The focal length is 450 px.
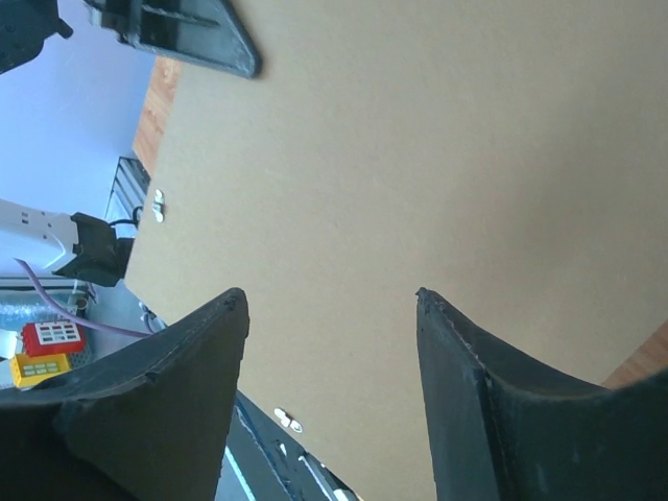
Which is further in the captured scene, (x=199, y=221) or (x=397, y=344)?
(x=199, y=221)

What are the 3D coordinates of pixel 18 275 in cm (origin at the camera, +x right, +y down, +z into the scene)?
(-63.0, 4.9, 90.0)

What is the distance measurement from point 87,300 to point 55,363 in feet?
0.481

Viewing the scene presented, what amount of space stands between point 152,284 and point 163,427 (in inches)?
11.48

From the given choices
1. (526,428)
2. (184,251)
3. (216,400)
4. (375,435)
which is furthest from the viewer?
(184,251)

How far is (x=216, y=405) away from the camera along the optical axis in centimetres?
11.4

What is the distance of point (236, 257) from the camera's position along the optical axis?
300 mm

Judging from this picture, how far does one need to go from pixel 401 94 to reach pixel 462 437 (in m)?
0.189

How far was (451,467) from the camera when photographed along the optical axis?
0.303ft

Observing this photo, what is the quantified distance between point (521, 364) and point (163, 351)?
0.234 feet

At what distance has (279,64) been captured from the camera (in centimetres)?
25.5

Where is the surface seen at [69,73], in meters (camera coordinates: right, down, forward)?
(-0.455, -0.305, 0.772)

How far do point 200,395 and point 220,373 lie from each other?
16 millimetres

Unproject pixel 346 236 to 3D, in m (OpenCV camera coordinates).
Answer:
(0.007, -0.008, 0.258)

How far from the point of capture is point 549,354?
0.771 feet

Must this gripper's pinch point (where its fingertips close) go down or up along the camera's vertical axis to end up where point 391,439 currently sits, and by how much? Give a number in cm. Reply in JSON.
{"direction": "down", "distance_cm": 10.4}

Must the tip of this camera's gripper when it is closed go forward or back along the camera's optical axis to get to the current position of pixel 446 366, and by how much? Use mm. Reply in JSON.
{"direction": "back", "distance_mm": 53}

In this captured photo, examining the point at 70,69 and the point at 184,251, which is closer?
the point at 184,251

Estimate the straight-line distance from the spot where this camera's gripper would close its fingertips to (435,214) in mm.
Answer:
112

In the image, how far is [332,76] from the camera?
0.799 ft

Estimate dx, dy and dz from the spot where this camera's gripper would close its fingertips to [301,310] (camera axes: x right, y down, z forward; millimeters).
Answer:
(-18, 21, 137)

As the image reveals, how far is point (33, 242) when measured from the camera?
0.543 metres

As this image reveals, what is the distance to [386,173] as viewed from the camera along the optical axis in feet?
0.797

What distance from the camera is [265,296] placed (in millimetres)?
297

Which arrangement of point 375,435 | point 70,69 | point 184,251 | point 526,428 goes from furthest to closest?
1. point 70,69
2. point 184,251
3. point 375,435
4. point 526,428

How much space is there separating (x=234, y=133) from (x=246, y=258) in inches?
3.16

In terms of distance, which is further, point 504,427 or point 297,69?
point 297,69
